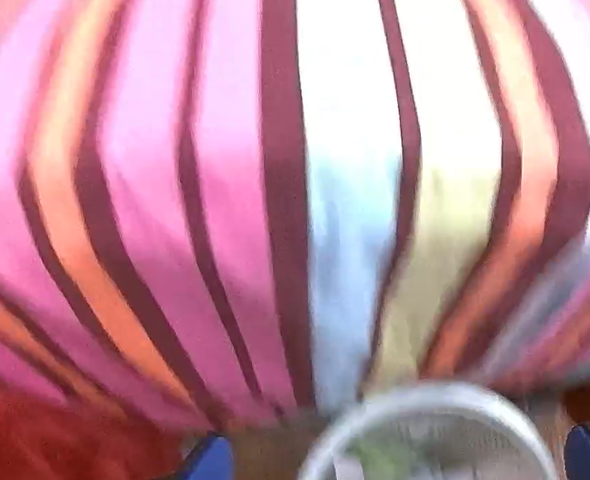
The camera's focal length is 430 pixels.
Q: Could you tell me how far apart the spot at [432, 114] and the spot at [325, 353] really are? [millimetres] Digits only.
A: 137
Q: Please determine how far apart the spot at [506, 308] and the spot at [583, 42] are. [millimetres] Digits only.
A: 149
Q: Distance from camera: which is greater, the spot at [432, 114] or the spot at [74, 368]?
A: spot at [74, 368]
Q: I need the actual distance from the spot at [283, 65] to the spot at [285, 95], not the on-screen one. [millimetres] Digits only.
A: 13
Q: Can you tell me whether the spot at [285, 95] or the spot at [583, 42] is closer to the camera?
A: spot at [285, 95]
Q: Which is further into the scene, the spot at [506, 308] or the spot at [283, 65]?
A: spot at [506, 308]
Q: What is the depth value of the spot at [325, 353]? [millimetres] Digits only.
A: 223
